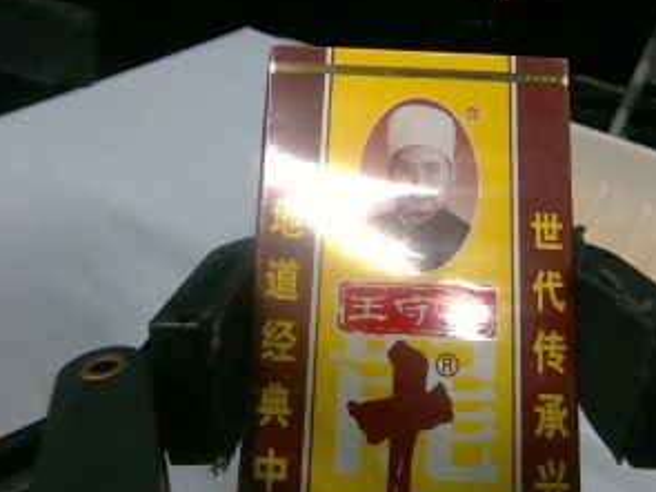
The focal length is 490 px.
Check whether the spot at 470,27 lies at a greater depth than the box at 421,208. Yes.
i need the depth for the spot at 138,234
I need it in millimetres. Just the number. 370
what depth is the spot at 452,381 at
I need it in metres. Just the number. 0.081
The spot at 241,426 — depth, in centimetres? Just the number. 8.1
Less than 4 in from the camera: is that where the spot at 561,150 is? Yes.
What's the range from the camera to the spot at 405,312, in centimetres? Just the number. 8.3
